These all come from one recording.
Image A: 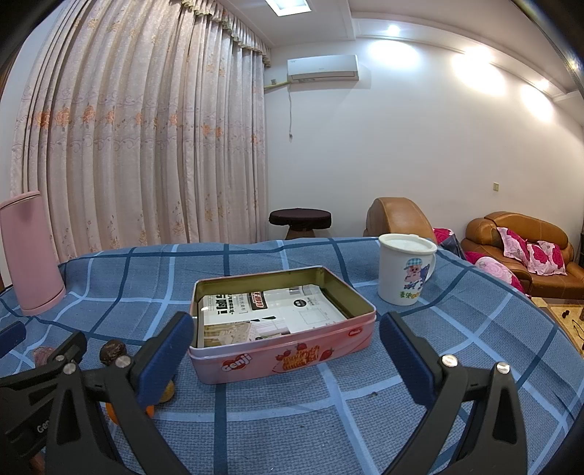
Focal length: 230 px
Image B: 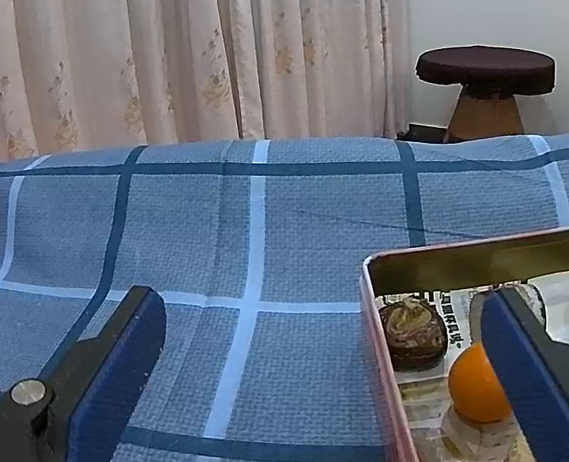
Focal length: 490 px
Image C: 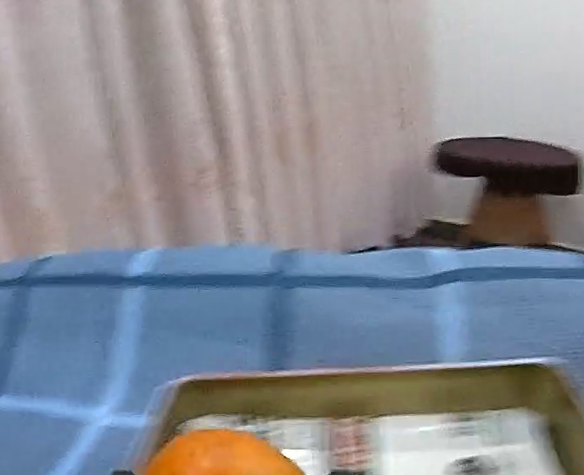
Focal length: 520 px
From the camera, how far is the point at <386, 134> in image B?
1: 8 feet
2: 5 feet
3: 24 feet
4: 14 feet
1
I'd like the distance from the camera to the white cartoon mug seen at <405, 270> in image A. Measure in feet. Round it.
1 foot
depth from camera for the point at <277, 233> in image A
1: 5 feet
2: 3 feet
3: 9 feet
3
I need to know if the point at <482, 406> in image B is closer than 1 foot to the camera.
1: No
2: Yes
2
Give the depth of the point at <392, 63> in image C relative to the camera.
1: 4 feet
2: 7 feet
2
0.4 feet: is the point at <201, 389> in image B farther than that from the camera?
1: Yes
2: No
1
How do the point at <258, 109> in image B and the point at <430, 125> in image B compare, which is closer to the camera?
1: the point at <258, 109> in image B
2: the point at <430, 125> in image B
1
